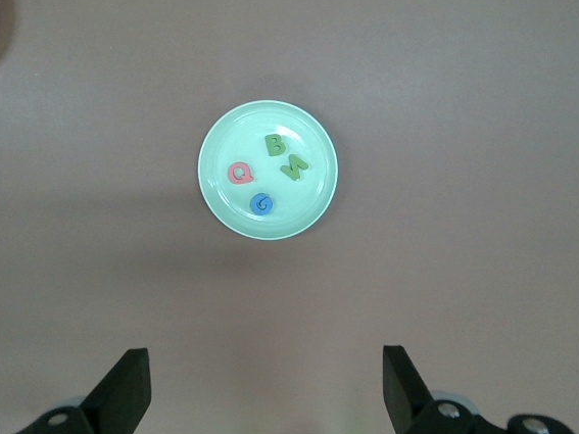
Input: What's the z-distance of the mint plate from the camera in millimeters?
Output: 580
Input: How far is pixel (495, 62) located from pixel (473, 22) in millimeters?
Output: 63
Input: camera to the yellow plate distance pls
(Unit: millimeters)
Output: no yellow plate in view
